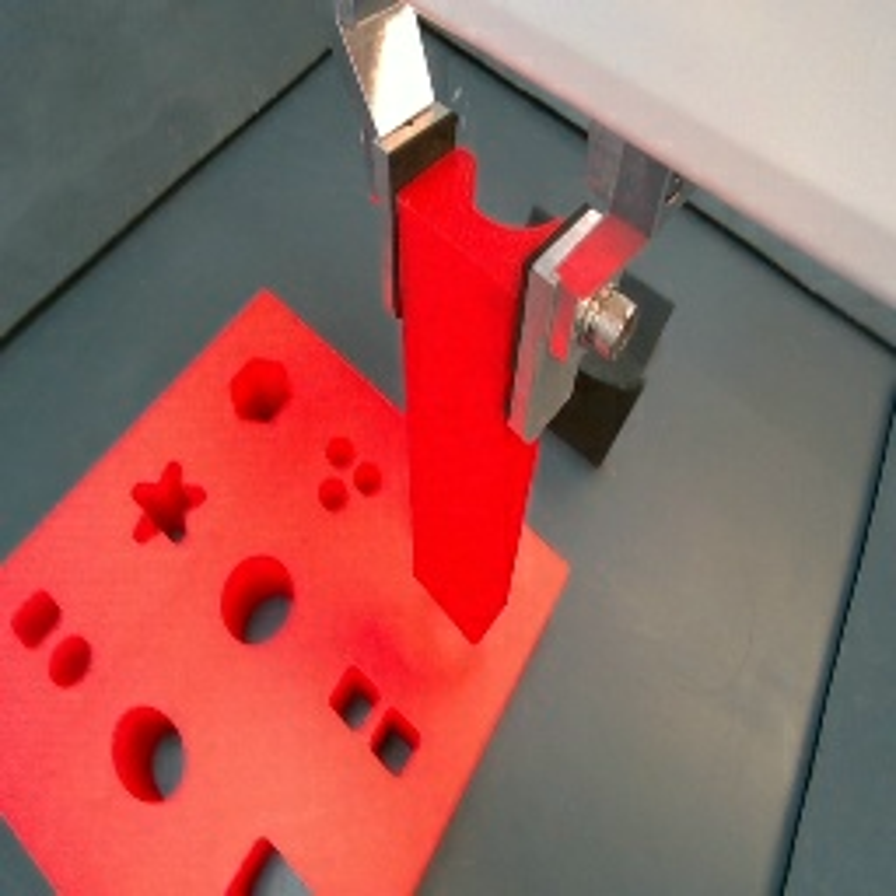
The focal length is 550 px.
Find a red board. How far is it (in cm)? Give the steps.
Pixel: (348, 743)
Edge pixels: (63, 501), (435, 841)
Size in the image = √((435 - 63)² + (841 - 501)²) = 504 px
Real size ≈ 22.3 cm
Depth = focal length × real size / size in the image = 550 × 22.3 / 504 = 24.3 cm
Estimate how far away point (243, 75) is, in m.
0.46
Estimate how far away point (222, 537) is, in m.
0.28
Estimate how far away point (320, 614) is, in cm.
27.0
